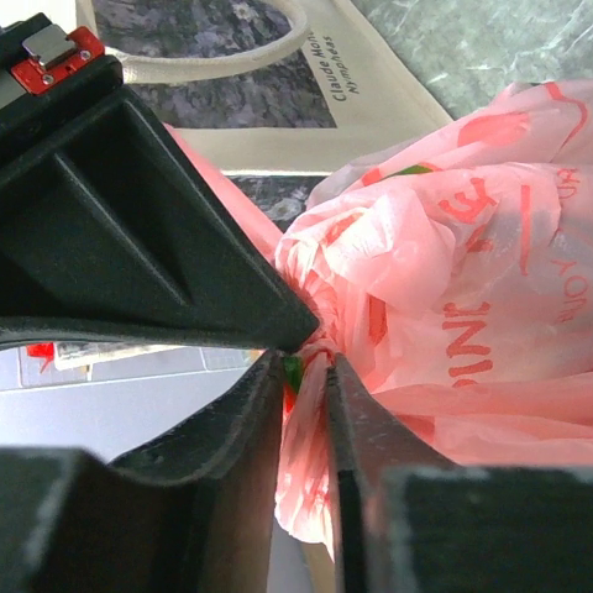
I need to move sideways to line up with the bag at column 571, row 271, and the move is 8 cm to the right.
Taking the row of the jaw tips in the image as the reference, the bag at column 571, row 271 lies above it.
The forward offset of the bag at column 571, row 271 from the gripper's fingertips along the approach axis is 4 cm.
